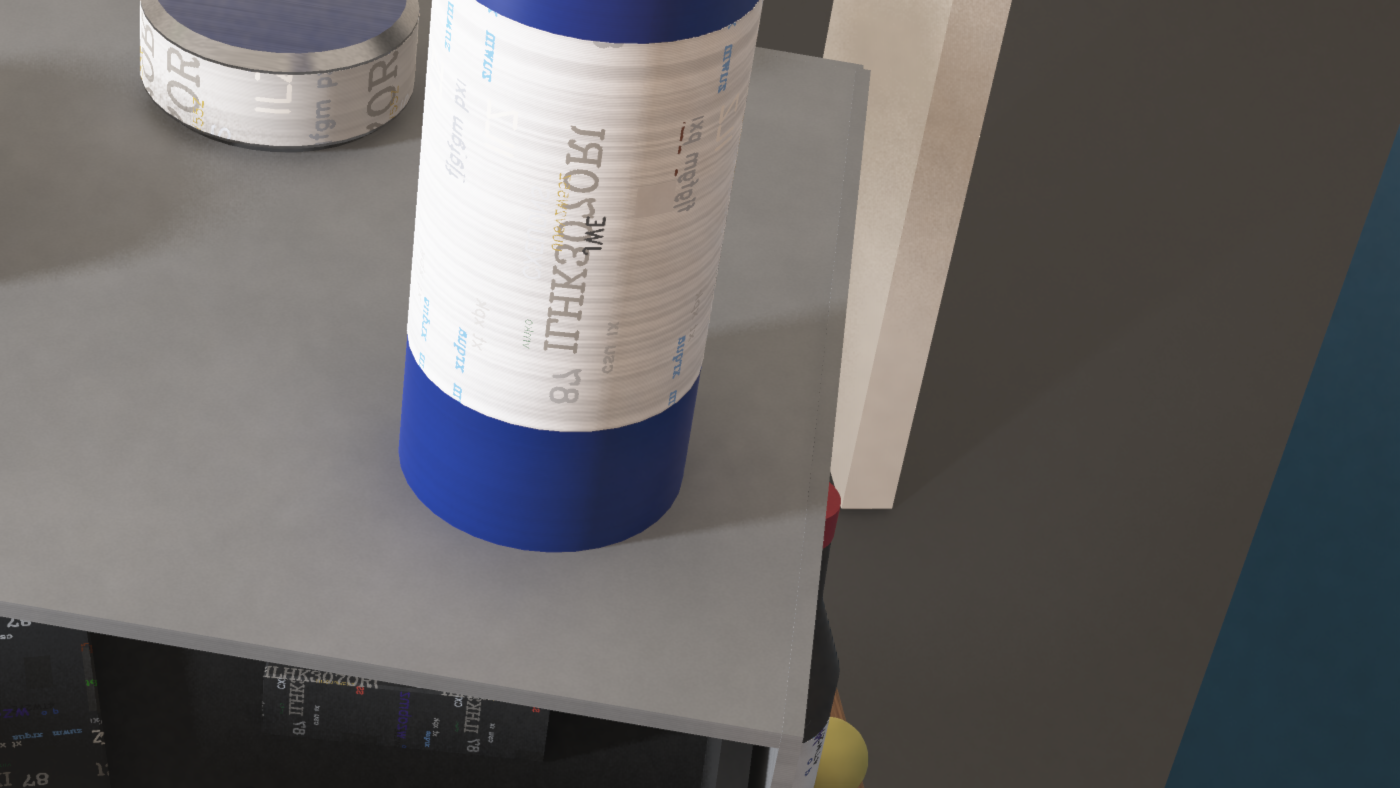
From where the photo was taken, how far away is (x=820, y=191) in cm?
79.5

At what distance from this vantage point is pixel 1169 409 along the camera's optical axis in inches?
107.48

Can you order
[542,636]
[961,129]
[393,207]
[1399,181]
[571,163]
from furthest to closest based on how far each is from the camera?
[961,129], [1399,181], [393,207], [542,636], [571,163]

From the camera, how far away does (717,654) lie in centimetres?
62.6

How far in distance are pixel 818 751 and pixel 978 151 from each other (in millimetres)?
2060

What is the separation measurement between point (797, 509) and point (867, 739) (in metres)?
1.636

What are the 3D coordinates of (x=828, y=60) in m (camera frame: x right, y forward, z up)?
(0.043, 0.860, 0.113)

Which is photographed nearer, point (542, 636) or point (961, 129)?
point (542, 636)

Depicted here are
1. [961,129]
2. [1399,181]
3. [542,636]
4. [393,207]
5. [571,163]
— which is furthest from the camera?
[961,129]

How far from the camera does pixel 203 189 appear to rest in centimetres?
75.2

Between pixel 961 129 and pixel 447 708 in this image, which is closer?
pixel 447 708

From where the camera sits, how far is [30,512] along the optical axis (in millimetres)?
633

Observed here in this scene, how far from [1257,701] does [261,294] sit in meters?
0.801

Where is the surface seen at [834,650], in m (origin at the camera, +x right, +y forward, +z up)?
(0.057, 1.082, -0.109)

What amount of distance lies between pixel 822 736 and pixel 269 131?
0.444 metres

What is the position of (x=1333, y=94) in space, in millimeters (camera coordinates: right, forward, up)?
(828, 3319, 391)

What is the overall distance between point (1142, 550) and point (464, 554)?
6.448 ft

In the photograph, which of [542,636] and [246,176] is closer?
[542,636]

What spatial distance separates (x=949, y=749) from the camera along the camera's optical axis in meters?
2.284

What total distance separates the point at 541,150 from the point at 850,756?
670 mm

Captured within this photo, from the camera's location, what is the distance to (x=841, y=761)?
1193mm

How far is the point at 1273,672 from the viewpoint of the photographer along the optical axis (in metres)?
1.348

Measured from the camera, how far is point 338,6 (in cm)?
77.6
